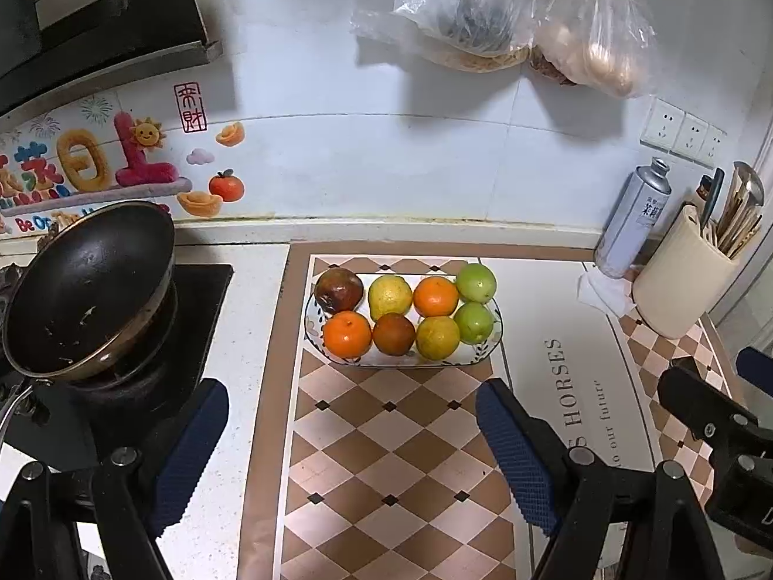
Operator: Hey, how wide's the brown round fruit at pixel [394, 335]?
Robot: 5.3 cm
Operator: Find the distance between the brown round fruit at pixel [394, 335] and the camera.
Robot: 43.7 cm
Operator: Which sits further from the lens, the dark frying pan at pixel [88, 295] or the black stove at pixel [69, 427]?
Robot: the dark frying pan
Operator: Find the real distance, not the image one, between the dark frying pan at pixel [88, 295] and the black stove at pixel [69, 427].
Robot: 21.4 cm
